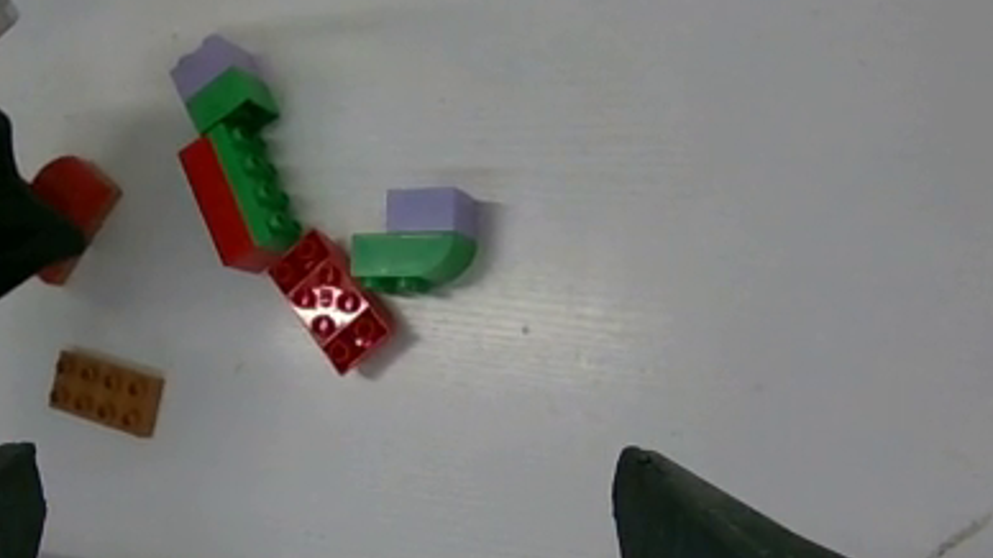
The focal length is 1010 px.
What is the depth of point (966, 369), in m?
0.368
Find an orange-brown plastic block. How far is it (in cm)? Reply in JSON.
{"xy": [111, 392], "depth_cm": 52.6}
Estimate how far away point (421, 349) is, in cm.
45.9
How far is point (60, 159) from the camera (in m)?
0.524
